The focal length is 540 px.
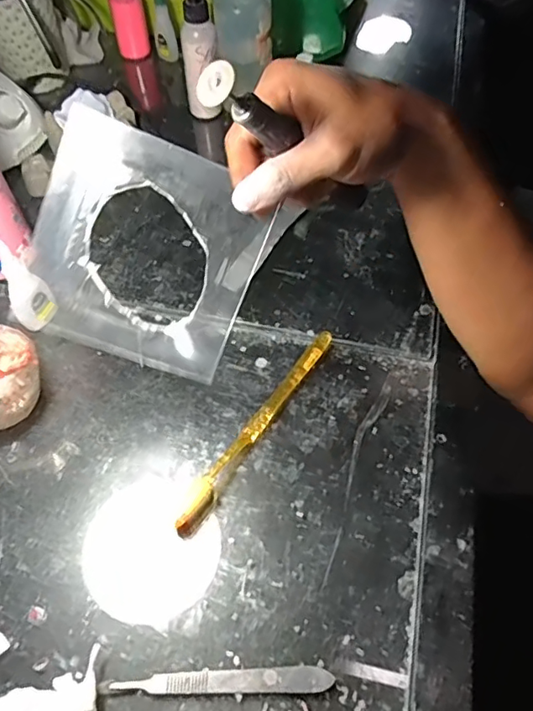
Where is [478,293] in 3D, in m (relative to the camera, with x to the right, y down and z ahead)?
(0.146, -0.043, 0.371)

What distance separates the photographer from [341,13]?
683 millimetres

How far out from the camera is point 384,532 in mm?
357

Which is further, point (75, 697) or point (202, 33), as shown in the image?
point (202, 33)

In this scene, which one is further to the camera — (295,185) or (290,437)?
(290,437)

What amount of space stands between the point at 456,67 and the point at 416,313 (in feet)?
1.333

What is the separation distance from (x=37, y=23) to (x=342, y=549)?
62.9 cm

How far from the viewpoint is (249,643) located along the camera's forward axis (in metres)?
0.323

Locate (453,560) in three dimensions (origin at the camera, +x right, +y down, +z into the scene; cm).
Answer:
(11.8, 12.9, 34.6)

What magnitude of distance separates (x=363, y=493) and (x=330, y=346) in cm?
12.4

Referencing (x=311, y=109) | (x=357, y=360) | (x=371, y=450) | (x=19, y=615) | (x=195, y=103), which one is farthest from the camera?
(x=195, y=103)

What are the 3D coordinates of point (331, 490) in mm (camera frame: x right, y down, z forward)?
(45, 92, 372)

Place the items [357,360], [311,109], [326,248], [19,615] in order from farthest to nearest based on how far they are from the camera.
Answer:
[326,248], [357,360], [19,615], [311,109]

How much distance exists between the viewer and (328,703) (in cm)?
30.4

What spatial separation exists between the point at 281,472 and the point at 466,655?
153 mm

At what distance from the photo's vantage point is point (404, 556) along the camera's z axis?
0.348 m

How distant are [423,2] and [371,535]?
2.662 ft

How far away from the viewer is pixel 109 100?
0.598 m

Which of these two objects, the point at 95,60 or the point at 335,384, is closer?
the point at 335,384

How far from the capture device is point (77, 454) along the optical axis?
15.56 inches

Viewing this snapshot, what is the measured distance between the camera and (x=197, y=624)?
12.95 inches

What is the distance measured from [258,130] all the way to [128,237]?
0.262 meters

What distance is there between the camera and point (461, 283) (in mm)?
371
